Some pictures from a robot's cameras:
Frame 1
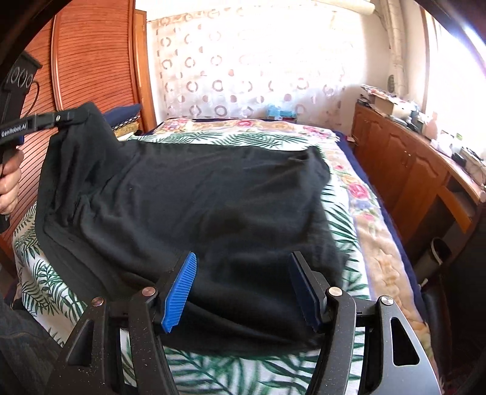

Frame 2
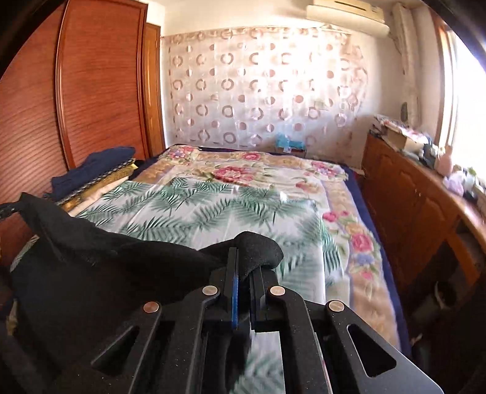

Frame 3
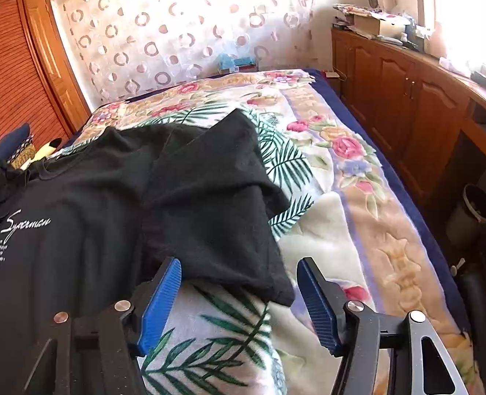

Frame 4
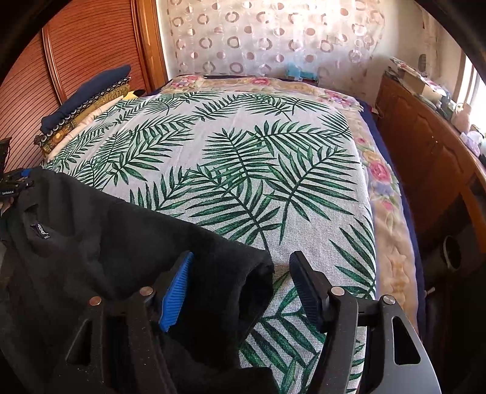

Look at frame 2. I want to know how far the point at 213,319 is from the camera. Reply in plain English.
Roughly 0.067 m.
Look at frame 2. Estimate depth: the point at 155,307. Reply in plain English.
I'd estimate 0.068 m.
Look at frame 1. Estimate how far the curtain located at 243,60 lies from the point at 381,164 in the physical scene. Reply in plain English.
It comes to 1.678 m.
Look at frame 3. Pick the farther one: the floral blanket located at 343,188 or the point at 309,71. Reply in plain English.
It would be the point at 309,71.
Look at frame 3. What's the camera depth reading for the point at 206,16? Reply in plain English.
About 1.404 m.
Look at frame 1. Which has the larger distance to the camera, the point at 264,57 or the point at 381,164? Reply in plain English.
It would be the point at 264,57.
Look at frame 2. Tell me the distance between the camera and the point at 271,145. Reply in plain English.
Maybe 2.045 m.
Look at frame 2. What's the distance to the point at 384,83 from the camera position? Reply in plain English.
Maybe 1.344 m.
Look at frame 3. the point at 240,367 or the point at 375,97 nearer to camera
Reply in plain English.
Pretty sure it's the point at 240,367.
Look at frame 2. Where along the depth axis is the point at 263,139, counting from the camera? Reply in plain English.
Depth: 2.035 m.
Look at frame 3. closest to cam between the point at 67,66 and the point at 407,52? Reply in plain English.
The point at 407,52 is nearer the lens.
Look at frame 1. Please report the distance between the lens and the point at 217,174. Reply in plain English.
0.284 m, roughly.
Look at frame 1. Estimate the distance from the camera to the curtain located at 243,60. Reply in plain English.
1.540 m.
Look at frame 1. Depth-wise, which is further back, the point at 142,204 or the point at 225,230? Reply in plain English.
The more distant is the point at 142,204.
